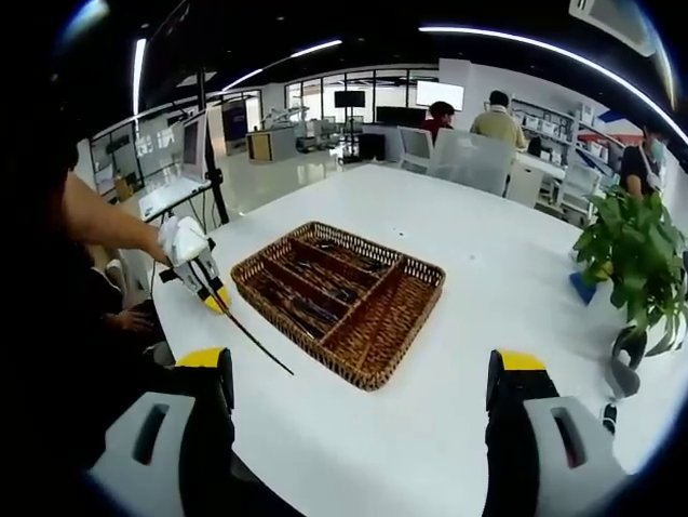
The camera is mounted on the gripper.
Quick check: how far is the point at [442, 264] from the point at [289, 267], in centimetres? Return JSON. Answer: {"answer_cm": 35.9}
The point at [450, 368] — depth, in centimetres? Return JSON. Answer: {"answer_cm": 29.6}
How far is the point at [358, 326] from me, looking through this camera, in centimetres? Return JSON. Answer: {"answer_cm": 36.7}
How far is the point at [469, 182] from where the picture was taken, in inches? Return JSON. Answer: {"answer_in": 41.4}
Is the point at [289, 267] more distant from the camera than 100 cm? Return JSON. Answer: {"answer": false}
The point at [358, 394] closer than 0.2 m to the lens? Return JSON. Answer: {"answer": false}
